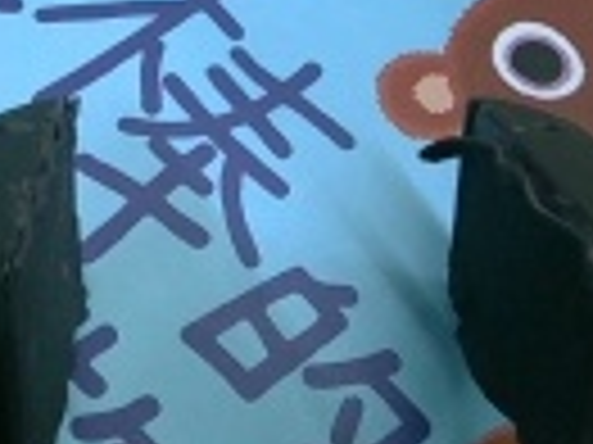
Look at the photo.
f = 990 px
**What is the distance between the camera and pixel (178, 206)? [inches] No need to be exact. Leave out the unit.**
5

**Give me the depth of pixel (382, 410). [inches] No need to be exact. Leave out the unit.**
4

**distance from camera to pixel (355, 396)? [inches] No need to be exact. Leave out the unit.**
4

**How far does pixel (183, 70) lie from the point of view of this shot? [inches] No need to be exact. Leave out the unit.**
5

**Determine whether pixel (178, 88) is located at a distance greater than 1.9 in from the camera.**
yes

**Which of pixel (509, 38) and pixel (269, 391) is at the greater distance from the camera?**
pixel (509, 38)

